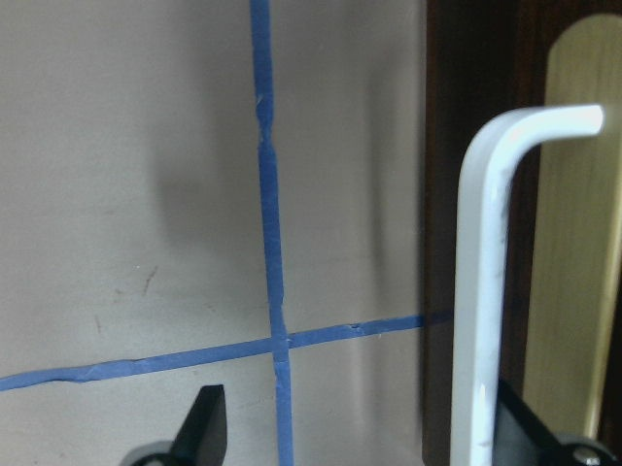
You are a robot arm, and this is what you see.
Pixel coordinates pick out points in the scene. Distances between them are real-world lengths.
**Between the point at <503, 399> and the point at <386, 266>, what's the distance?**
0.159 meters

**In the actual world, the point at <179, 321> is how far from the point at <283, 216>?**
0.086 meters

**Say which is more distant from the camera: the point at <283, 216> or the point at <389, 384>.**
the point at <389, 384>

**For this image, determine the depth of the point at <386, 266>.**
0.287 meters

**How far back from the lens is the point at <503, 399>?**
0.131 meters

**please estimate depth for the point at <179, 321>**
0.262 meters

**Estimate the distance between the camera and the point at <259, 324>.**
0.275 meters

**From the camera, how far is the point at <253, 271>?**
0.266 meters

